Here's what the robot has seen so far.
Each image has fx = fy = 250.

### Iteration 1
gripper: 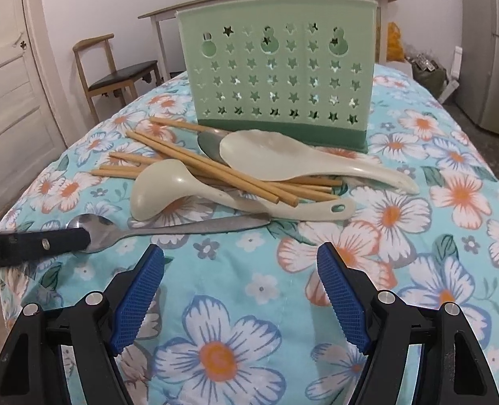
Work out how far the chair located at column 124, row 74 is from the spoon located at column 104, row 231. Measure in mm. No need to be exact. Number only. 1311
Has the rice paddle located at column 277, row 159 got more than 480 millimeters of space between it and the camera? nope
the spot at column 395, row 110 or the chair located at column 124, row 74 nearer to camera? spot at column 395, row 110

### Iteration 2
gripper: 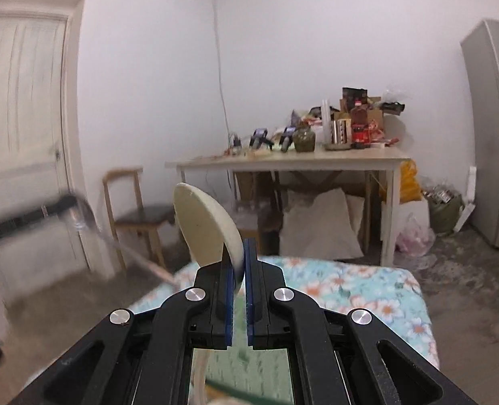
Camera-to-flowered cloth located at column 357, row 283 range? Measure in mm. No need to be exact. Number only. 432
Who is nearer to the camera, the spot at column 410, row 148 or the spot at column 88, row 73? spot at column 88, row 73

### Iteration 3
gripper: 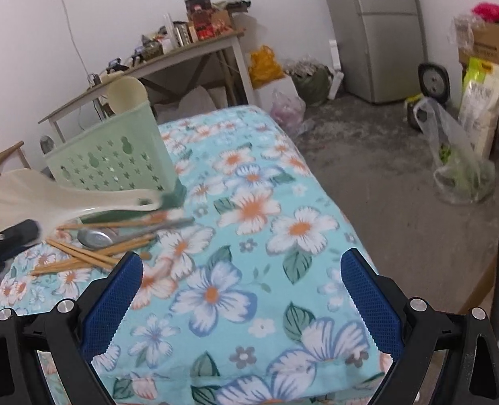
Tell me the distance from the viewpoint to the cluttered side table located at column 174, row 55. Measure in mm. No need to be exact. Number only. 853
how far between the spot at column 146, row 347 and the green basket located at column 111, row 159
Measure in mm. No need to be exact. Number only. 222

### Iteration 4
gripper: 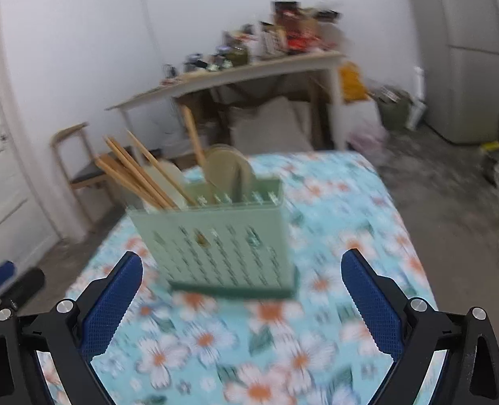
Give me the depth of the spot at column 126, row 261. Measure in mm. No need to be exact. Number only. 94
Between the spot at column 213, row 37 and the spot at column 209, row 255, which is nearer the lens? spot at column 209, row 255
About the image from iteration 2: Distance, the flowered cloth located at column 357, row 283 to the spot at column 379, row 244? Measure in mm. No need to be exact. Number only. 1309
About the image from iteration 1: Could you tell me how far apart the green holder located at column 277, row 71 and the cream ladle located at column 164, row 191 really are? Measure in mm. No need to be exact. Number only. 136
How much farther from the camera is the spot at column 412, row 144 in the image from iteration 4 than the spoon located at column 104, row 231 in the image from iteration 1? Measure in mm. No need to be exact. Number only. 1323
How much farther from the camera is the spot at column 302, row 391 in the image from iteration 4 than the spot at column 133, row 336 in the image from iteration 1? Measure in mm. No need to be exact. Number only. 108
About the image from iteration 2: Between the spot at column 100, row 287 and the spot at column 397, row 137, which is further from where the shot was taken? spot at column 397, row 137
